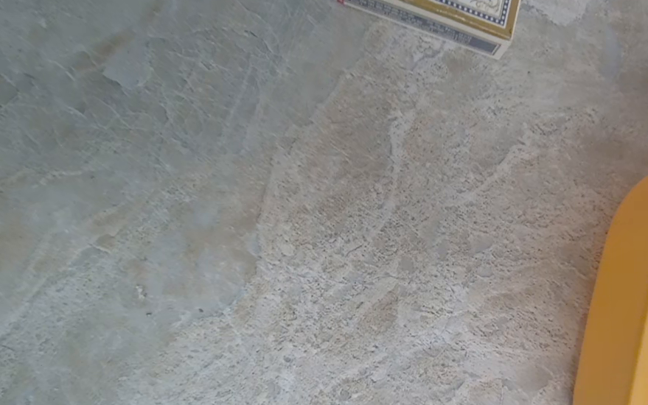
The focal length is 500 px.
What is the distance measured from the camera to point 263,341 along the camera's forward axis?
206mm

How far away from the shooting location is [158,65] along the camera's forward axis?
0.218 m

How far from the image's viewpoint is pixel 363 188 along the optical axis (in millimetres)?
210

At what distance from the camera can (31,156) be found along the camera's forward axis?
0.216 metres

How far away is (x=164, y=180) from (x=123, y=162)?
1.5 cm

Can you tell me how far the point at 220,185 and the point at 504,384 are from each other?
0.141 metres

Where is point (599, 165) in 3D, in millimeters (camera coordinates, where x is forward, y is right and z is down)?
(206, 123, -17)

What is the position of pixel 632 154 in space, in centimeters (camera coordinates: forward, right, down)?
(20.6, 14.0, -2.2)

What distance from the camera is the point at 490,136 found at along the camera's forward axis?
0.210 meters

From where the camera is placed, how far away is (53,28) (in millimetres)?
220

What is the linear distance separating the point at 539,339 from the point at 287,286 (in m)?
0.111

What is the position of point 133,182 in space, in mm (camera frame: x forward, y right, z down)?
(214, -68, -5)

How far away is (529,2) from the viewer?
0.704 ft

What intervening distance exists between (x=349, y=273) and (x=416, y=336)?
3.8 centimetres

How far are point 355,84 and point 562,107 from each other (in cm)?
9.0

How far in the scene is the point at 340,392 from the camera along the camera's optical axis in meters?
0.202

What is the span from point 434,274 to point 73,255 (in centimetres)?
13.6

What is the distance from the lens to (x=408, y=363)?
0.663 ft
